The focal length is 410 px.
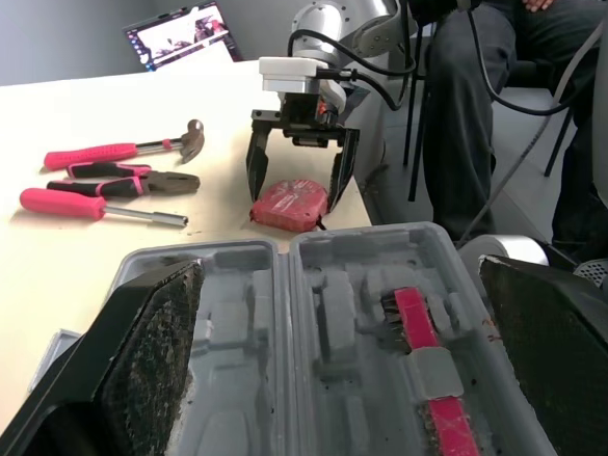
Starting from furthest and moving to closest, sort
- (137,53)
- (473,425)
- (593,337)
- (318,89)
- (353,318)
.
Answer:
(137,53) → (318,89) → (353,318) → (473,425) → (593,337)

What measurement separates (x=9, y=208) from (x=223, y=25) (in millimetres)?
752

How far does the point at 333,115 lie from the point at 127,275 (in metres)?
0.214

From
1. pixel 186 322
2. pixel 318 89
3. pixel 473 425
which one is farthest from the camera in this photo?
pixel 318 89

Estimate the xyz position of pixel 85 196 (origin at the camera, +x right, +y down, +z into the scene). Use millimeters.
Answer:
(-205, -29, 383)

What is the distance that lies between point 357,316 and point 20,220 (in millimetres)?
339

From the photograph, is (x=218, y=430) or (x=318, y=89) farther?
(x=318, y=89)

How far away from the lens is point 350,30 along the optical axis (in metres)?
0.349

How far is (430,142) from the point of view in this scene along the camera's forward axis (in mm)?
1015

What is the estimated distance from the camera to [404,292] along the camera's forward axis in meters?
0.256

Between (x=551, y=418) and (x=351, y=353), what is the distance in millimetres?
168

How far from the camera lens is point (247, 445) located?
0.203 m

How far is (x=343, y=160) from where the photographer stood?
35.5cm

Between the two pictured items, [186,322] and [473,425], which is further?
[473,425]

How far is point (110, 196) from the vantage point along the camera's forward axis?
405mm

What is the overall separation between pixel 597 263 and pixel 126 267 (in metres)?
0.358

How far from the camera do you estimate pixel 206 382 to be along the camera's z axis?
0.233m

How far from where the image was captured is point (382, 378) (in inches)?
8.81

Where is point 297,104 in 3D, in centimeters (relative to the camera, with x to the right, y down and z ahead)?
(-0.5, -10.6, 35.1)

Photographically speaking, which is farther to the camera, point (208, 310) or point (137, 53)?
point (137, 53)

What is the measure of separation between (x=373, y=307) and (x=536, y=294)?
18.4cm

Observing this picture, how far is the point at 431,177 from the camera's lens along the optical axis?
103.5 cm

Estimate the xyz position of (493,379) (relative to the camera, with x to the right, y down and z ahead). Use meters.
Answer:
(0.098, 0.079, 0.209)
